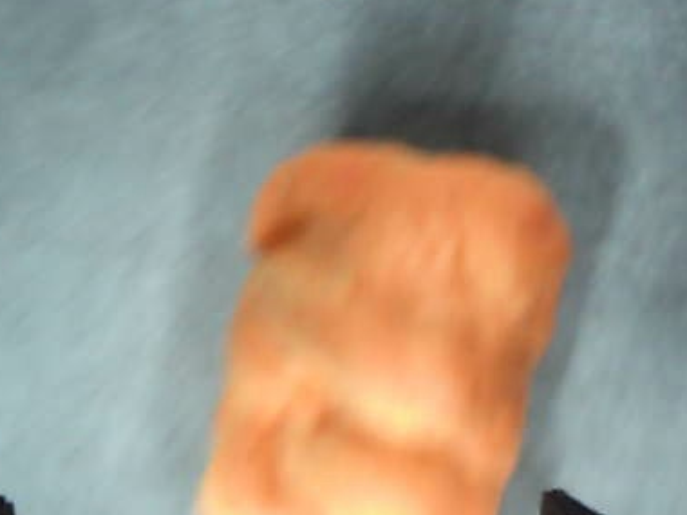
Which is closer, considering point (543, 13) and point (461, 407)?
point (461, 407)

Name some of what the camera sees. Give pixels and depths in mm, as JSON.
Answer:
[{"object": "bread", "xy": [371, 438], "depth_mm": 127}]

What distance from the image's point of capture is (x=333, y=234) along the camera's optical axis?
0.451ft

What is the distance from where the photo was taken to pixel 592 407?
164 mm

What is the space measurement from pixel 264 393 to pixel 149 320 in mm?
55

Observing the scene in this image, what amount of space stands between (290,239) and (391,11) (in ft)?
0.17

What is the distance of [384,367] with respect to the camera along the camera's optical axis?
0.13 m

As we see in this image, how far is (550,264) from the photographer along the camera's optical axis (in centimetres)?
13.8

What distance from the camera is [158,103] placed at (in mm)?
177

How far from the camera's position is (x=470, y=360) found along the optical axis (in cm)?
12.9

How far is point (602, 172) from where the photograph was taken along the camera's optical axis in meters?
0.16

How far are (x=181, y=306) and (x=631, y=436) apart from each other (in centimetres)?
9.7

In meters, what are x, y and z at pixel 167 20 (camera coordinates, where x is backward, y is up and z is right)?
(-0.175, 0.050, -0.037)

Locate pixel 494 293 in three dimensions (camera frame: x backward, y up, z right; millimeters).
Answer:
(-132, -6, 24)

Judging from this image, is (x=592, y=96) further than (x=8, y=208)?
No

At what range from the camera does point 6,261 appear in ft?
0.61
